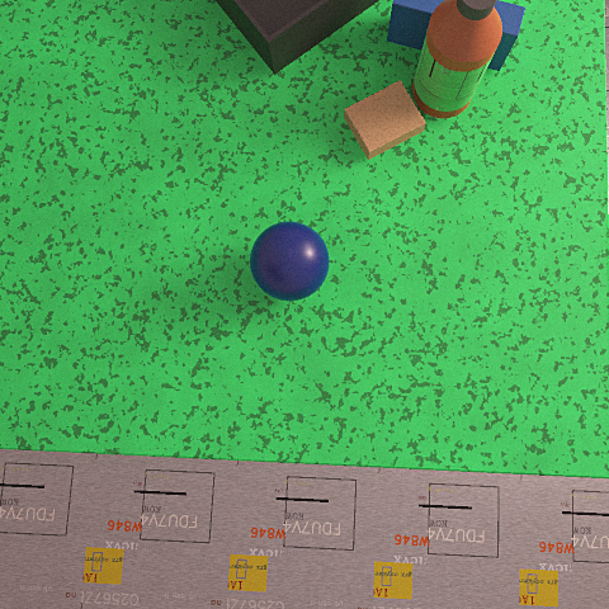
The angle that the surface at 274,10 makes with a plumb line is 90 degrees.
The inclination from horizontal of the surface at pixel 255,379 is 0 degrees.
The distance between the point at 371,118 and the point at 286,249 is 17 centimeters.
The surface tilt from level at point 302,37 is 90 degrees.
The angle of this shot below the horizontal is 82 degrees.
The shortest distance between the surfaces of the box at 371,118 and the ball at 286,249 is 10 centimeters.
